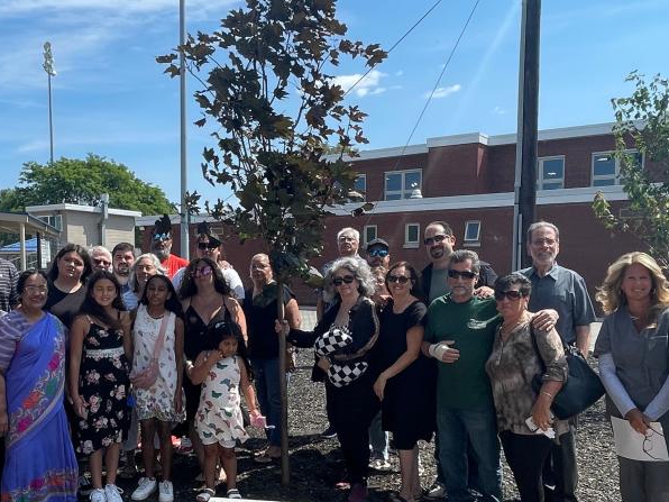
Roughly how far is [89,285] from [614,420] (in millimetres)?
3643

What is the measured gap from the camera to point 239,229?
4885 mm

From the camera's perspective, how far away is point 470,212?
26227mm

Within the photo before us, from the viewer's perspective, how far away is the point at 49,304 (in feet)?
15.6

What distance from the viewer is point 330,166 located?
16.0 ft

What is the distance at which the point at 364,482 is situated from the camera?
16.2 ft

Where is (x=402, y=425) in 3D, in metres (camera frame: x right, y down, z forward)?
(0.49, 1.28, 4.76)

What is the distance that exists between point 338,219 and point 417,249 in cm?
353

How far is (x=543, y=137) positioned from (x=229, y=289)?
92.7 ft

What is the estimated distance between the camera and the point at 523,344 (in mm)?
4202

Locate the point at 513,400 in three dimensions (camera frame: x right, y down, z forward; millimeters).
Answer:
(1125, 951, 4198)

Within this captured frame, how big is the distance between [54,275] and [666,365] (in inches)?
167

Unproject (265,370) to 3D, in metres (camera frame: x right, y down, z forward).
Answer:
(-0.65, 1.11, 5.93)

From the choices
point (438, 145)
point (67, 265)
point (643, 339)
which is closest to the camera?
point (643, 339)

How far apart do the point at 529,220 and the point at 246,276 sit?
2363 cm

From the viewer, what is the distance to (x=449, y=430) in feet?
15.1

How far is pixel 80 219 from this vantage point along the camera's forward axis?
31.8m

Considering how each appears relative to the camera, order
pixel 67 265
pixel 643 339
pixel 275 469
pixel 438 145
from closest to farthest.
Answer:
pixel 643 339, pixel 67 265, pixel 275 469, pixel 438 145

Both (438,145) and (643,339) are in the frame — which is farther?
(438,145)

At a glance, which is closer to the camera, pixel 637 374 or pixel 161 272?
pixel 637 374

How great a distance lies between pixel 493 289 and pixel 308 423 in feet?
11.1

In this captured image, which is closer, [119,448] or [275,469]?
[119,448]

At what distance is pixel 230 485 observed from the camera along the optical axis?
4.78 metres
